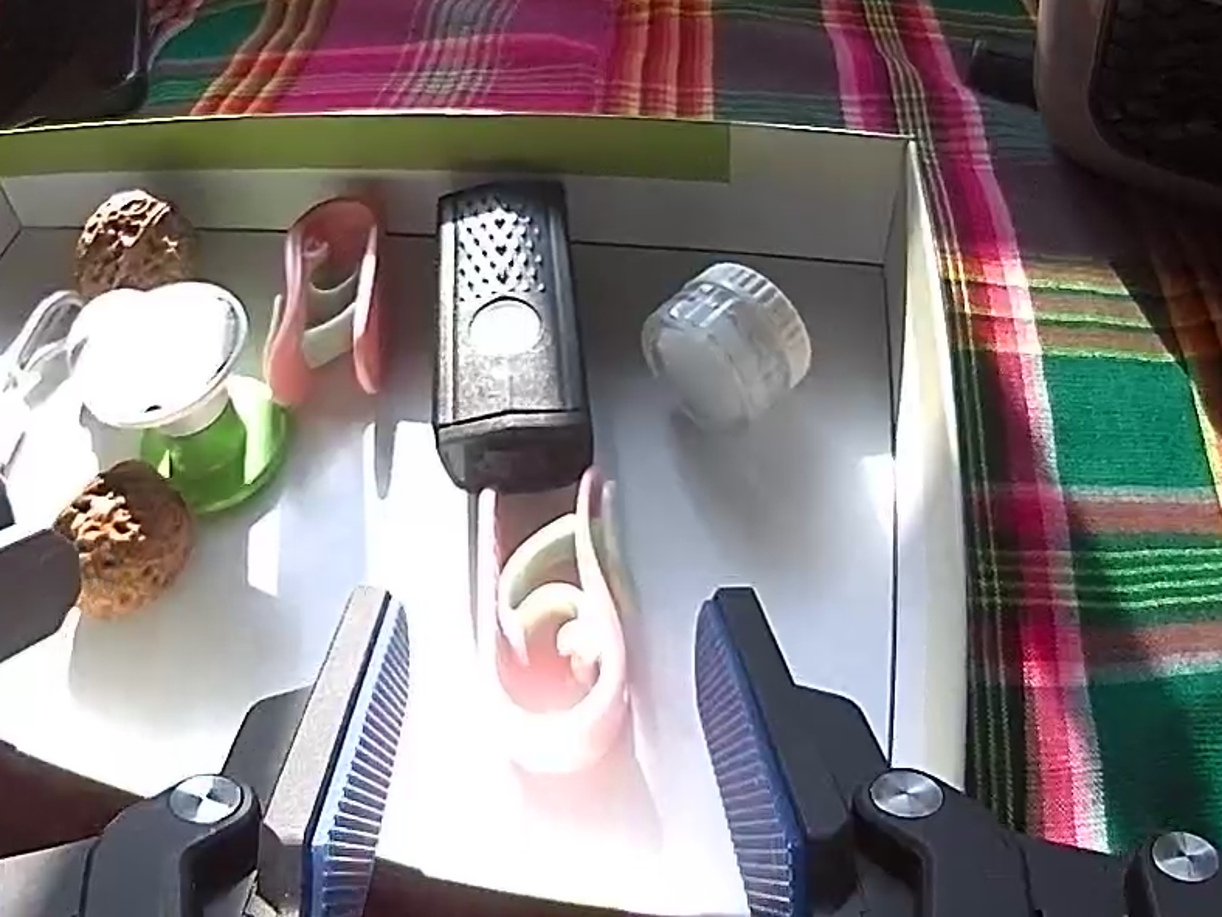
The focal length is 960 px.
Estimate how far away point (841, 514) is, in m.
0.16
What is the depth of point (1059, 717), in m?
0.13
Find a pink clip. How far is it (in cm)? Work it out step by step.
Position in the image: (554, 640)
Opposite edges: (540, 529), (565, 772)
Size in pixels = √((565 - 540)² + (772 - 529)²) = 244 px
Real size ≈ 3.9 cm
Distance = focal length × real size / size in pixels = 960 × 3.9 / 244 = 15.3 cm
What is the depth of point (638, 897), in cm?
12.5
